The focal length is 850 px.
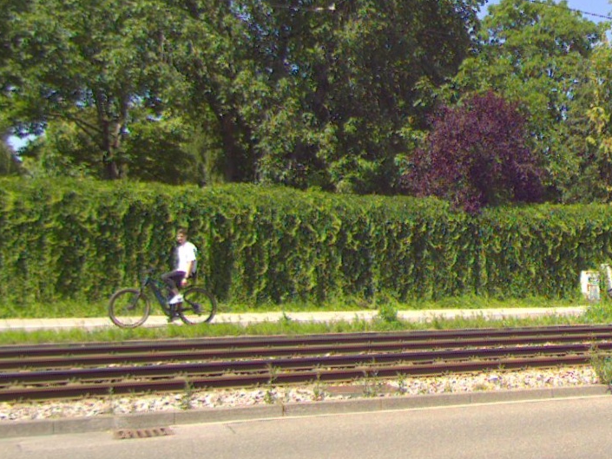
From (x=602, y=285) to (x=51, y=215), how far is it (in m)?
15.0

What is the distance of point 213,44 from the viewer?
1065 inches

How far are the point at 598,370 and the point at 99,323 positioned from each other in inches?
373

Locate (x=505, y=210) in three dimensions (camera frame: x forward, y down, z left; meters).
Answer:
(23.94, -0.53, -5.67)

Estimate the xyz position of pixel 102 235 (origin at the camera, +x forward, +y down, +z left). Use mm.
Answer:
(20505, 149, 4358)

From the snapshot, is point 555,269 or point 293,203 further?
point 555,269

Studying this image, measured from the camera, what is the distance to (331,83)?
3066cm

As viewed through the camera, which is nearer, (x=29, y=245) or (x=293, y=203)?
(x=29, y=245)

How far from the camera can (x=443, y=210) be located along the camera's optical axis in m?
23.3

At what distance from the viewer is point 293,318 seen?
16.8m

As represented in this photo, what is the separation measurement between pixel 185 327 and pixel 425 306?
23.2ft

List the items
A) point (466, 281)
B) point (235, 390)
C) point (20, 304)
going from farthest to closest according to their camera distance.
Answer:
point (466, 281), point (20, 304), point (235, 390)

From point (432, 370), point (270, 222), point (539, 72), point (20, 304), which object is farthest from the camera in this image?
point (539, 72)

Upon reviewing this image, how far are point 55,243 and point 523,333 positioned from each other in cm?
1050

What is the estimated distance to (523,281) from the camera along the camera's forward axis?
23993mm

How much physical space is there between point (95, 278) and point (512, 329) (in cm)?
934

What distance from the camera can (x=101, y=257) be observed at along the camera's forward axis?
67.2 ft

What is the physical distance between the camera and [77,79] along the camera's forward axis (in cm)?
2586

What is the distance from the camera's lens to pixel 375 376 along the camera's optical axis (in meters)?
10.1

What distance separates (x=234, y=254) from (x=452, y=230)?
19.4ft

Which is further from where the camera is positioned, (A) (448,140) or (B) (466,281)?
(A) (448,140)

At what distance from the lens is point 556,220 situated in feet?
80.1

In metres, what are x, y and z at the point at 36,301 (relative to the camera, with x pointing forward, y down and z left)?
(19.68, 1.47, 5.49)
